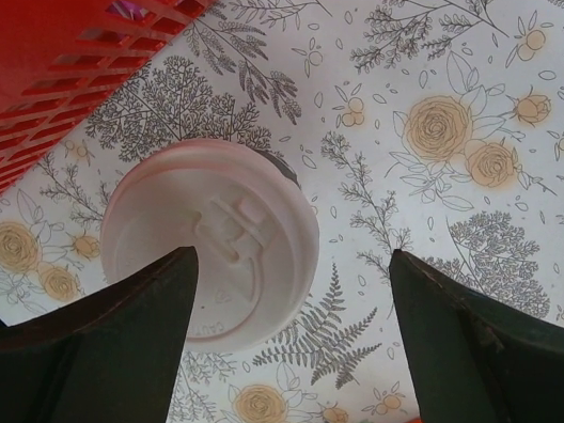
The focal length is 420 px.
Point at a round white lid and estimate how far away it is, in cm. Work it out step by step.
Position in the image: (212, 196)
Edge pixels: (129, 173), (299, 309)
Apparent span = √((299 − 129)² + (309 − 173)²) = 218 px
Physical span ≈ 8.4 cm
Depth = focal length × physical span / apparent span = 420 × 8.4 / 218 = 16.2 cm
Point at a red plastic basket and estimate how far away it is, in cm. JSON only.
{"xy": [47, 53], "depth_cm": 14.9}
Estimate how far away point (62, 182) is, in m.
0.283
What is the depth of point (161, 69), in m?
0.258
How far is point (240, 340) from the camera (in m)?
0.171
